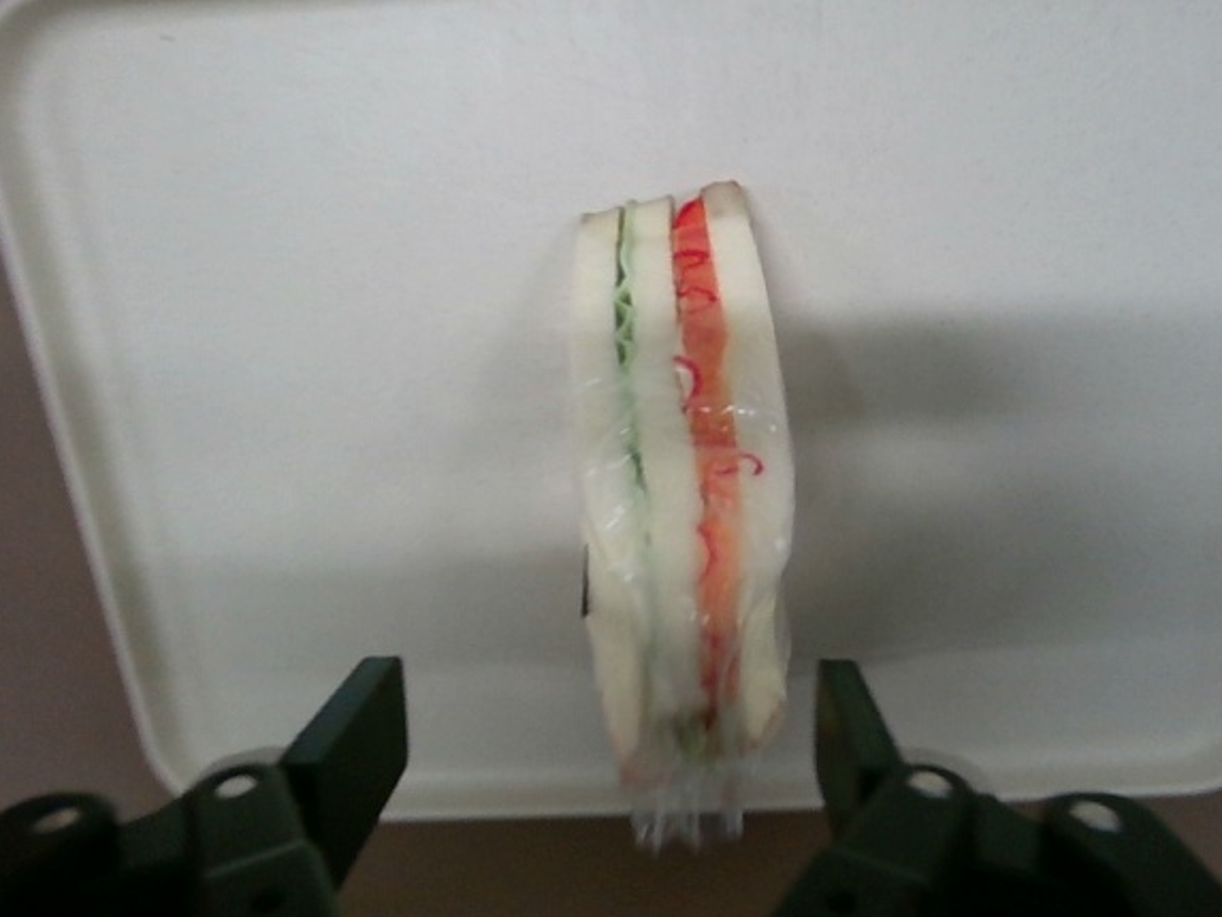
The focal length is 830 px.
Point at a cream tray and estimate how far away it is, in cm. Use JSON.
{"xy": [310, 323], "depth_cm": 24.7}
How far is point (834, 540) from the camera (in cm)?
26.0
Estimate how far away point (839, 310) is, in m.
0.24
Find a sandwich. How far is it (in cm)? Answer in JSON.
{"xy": [687, 510], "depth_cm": 18.2}
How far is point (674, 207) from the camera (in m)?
0.23
